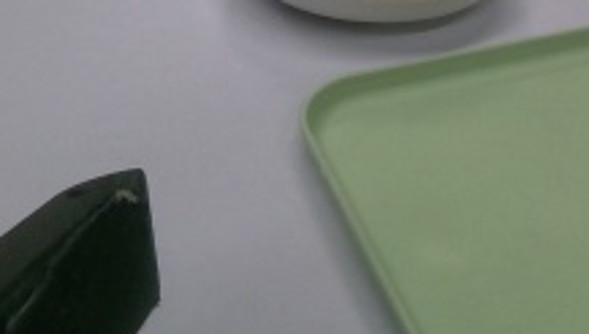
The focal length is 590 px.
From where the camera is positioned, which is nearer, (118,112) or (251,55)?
(118,112)

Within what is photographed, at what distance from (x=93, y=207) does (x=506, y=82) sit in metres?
0.246

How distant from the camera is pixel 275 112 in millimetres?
275

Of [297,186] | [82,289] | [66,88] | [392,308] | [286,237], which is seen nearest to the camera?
[82,289]

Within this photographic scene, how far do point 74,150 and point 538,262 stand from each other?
0.627 feet

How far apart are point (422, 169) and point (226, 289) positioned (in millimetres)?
91

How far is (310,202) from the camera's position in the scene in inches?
9.10

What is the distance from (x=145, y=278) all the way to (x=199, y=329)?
0.112 meters

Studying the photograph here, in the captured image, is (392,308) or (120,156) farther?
(120,156)

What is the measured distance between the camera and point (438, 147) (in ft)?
0.809

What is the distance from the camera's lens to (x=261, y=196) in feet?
0.767

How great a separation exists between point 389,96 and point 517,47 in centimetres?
7.7

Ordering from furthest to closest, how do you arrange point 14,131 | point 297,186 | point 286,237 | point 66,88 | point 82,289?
1. point 66,88
2. point 14,131
3. point 297,186
4. point 286,237
5. point 82,289

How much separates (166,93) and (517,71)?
0.570 ft

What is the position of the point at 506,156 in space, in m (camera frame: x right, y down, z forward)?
(0.090, -0.005, 0.241)

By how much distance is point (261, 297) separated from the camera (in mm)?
199

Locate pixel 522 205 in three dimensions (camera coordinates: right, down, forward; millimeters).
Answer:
(89, 15, 220)

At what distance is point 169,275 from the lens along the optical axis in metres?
0.207

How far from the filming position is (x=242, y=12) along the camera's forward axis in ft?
1.138

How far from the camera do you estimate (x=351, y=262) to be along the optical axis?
0.683 feet

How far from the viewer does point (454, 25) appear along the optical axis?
33.0cm

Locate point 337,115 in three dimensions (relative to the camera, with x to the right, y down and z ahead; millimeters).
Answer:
(20, -23, 265)

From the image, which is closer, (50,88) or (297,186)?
(297,186)
